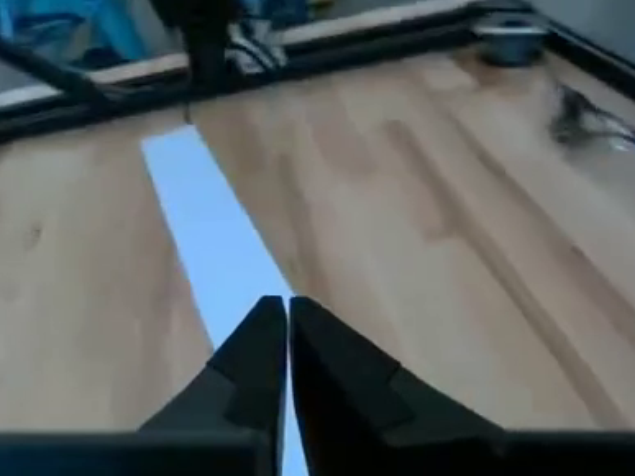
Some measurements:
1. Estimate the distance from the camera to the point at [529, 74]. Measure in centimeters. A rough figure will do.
57
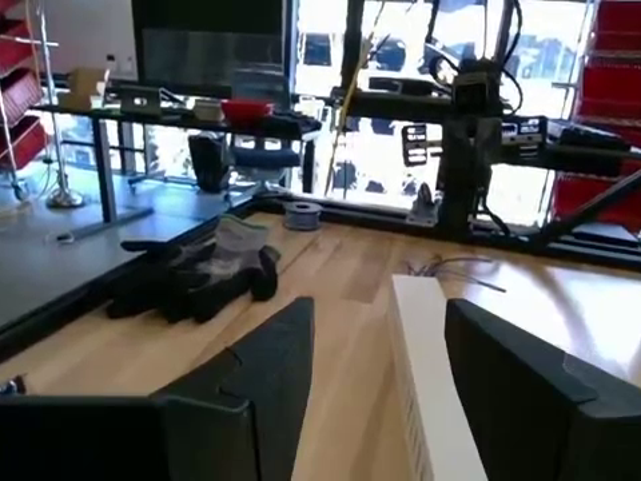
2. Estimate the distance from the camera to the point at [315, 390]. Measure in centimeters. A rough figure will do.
8
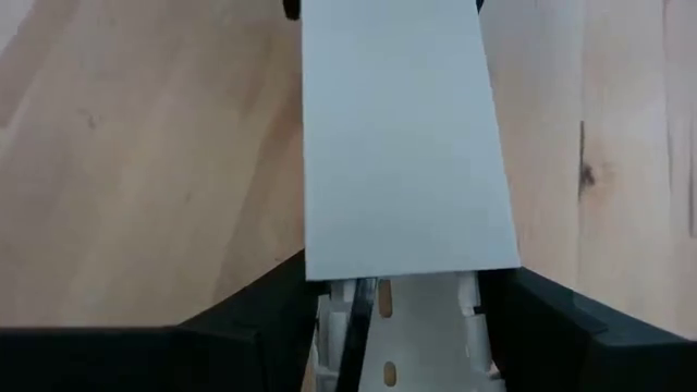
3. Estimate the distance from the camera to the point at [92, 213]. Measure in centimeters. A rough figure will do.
12
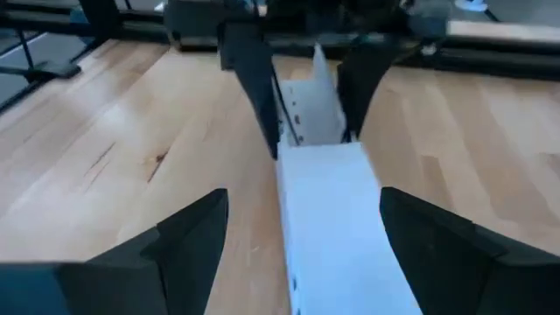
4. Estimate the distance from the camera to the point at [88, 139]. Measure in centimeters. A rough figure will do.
26
